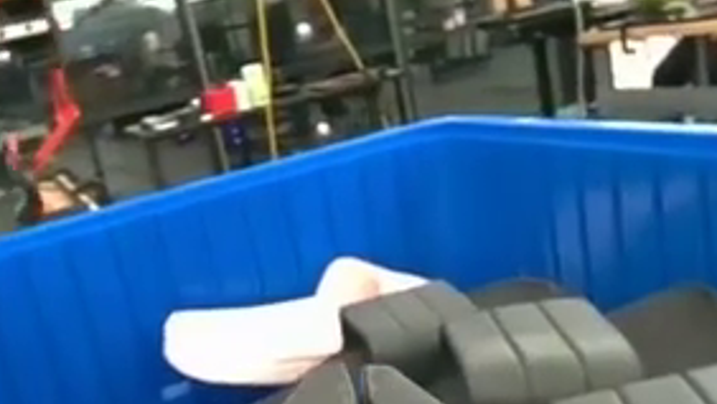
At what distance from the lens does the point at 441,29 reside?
5377 mm

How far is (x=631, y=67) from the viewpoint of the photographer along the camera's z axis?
4221 millimetres

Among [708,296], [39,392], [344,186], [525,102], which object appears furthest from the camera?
[525,102]

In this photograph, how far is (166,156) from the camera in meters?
4.906

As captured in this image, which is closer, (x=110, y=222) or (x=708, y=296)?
(x=708, y=296)

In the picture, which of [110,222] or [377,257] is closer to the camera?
[110,222]

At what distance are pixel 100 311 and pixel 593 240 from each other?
333mm

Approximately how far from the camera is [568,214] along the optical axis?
531 mm

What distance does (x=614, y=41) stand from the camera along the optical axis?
3.986 m

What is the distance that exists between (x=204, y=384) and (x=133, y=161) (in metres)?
4.516

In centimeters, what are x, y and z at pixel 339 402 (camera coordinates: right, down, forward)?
(-0.2, 2.2, 8.9)

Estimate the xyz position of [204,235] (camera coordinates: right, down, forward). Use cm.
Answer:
(-11.3, 2.4, 59.8)

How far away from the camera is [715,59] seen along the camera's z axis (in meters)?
3.821

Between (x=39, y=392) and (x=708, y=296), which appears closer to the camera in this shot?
(x=708, y=296)

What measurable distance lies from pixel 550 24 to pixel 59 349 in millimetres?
4233

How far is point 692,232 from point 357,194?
26.9 centimetres

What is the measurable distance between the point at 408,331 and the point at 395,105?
16.358 ft

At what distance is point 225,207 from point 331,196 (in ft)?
0.274

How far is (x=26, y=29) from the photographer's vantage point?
0.602 m

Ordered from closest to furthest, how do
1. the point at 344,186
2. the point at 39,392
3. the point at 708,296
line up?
the point at 708,296, the point at 39,392, the point at 344,186

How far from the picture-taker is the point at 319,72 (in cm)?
531.9

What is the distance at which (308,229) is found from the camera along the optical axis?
62.9 centimetres

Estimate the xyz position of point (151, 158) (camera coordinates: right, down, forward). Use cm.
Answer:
(-122.6, -25.1, 482.7)
